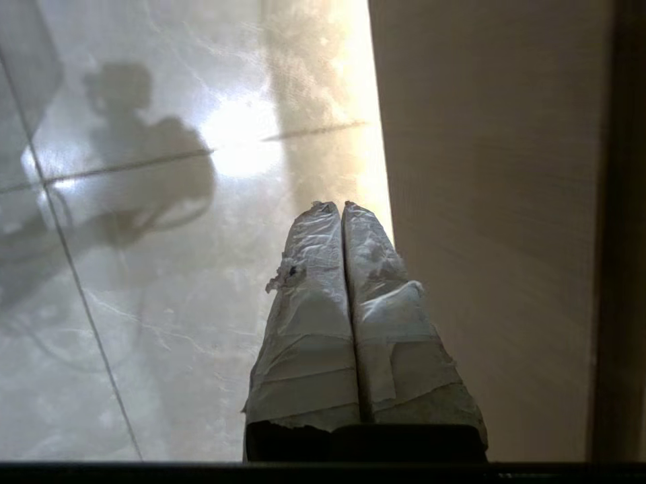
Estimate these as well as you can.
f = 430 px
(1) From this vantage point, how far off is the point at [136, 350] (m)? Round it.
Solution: approx. 0.65 meters
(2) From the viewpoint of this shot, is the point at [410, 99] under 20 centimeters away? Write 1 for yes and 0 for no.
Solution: 0
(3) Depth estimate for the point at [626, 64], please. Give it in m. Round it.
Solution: approx. 0.21 meters
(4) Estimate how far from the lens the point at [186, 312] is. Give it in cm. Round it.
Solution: approx. 65 centimeters
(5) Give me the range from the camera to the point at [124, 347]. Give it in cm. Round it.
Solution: approx. 64 centimeters
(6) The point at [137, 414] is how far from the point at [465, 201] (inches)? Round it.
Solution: approx. 24 inches
